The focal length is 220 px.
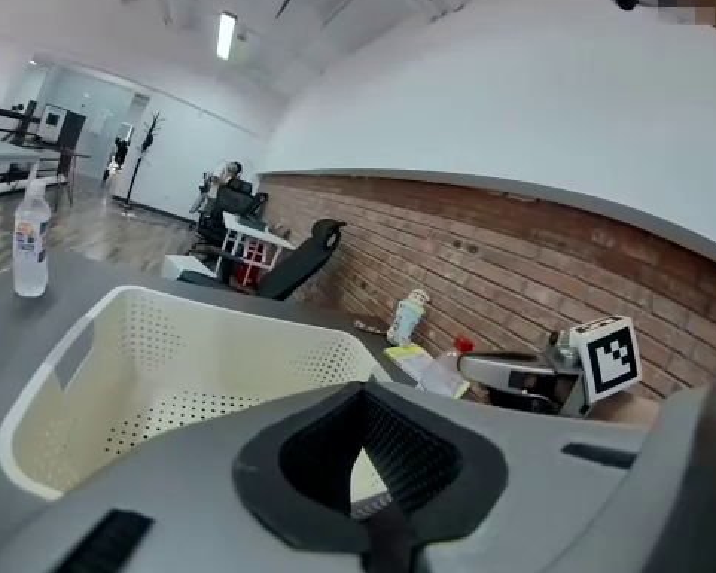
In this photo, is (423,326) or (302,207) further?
(302,207)

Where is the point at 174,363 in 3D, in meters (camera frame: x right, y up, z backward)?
(-0.261, -0.115, -0.264)

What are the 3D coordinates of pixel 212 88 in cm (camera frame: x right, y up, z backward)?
(-269.5, 360.0, -281.1)

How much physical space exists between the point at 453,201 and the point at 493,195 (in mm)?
173

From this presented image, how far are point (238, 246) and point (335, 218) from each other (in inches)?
34.91

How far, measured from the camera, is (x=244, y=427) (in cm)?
6.4

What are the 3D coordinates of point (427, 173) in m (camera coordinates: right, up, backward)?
(0.297, 0.476, -0.862)

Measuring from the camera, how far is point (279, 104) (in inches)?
140.53

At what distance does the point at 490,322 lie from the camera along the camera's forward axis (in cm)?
69.4

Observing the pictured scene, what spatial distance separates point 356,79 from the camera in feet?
5.133

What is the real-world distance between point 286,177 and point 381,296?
239.5 centimetres

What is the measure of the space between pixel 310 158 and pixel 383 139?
0.977 m

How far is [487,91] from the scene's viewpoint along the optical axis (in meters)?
0.658

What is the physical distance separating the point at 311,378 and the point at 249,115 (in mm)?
5015

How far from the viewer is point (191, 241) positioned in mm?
2969

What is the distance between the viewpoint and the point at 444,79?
836 mm

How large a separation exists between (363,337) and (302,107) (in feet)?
11.150

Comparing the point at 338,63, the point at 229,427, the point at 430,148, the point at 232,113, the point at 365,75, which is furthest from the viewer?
the point at 232,113

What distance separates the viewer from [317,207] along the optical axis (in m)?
1.786

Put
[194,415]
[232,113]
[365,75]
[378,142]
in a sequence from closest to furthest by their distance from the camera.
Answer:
[194,415]
[378,142]
[365,75]
[232,113]

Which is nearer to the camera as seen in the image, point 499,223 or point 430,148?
point 499,223

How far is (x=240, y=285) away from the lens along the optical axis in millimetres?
2464

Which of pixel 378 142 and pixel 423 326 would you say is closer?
pixel 423 326
